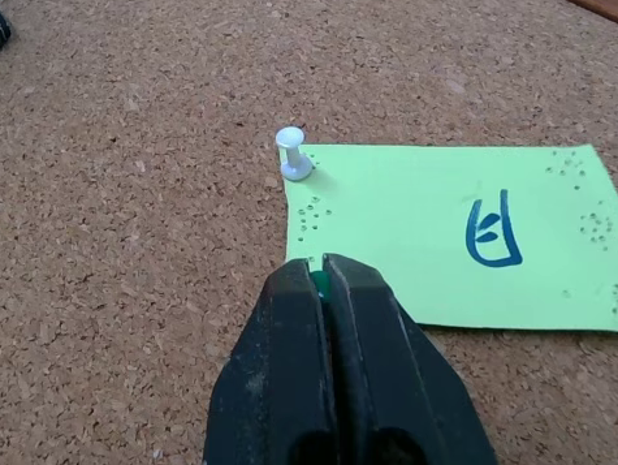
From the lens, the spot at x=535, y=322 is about eleven centimetres away.
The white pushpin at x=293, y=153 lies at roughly thirteen centimetres from the camera.
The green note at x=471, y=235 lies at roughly twelve centimetres from the camera.
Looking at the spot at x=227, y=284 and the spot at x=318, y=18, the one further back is the spot at x=318, y=18.
